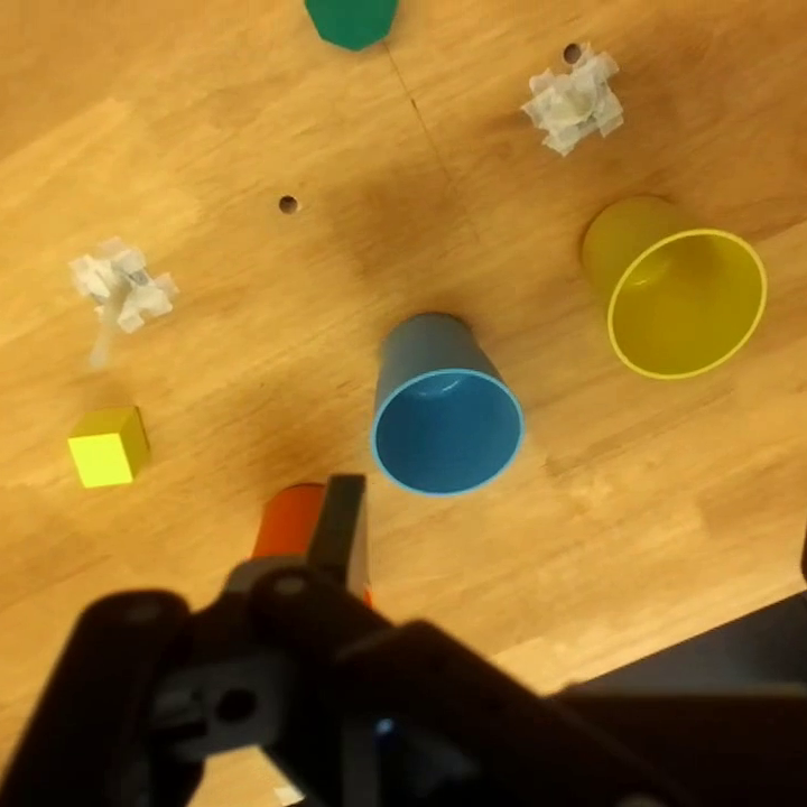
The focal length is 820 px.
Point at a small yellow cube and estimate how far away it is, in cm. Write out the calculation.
Position in the image: (104, 450)
Endpoints: (99, 409), (119, 486)
Span in the image = sqrt((119 - 99)^2 + (486 - 409)^2) = 80 px
Real span ≈ 4.5 cm
Distance from the camera = focal length * real span / span in the image = 820 * 4.5 / 80 = 46.1 cm
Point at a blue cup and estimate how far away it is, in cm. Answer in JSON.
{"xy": [450, 436], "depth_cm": 45.9}
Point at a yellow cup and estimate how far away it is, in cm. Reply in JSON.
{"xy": [687, 303], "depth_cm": 43.5}
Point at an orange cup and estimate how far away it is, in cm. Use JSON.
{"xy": [286, 523], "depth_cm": 48.1}
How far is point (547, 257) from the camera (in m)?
0.46
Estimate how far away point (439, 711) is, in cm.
8.4
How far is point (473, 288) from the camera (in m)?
0.46
